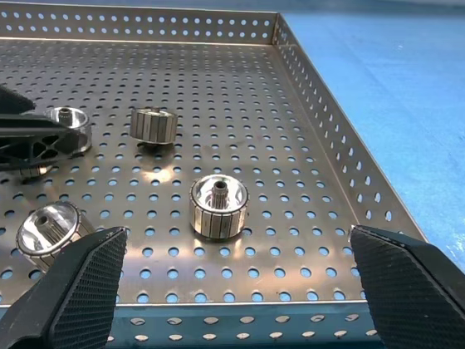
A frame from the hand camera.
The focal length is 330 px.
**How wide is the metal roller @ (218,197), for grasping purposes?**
I'd estimate 3.4 centimetres.

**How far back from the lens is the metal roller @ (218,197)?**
Estimated at 19.6 centimetres.

